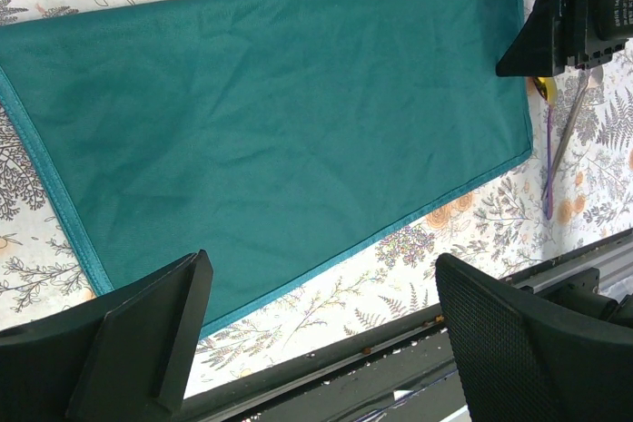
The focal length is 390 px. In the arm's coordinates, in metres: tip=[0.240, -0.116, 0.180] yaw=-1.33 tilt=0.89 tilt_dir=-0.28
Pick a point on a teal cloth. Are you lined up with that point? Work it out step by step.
Teal cloth: pixel (252, 122)
Going straight down, the gripper lands at: (205, 207)
Gap right in the picture ≈ 0.038 m
Gap up in the picture ≈ 0.063 m
Picture right, in the arm's axes = (cos(yaw), sin(yaw)) = (cos(-1.33), sin(-1.33)) = (0.238, -0.971)
Picture up, in the arm's axes = (-sin(yaw), cos(yaw)) = (0.971, 0.238)
Move = gap right × picture right + gap up × picture up = 0.038 × (0.238, -0.971) + 0.063 × (0.971, 0.238) = (0.070, -0.022) m
New position = tip + move = (0.240, -0.116) + (0.070, -0.022) = (0.310, -0.138) m
Distance to move = √(0.070² + (-0.022)²) = 0.073 m
Lined up (within 0.02 m)? 0.073 ≥ 0.02, so no
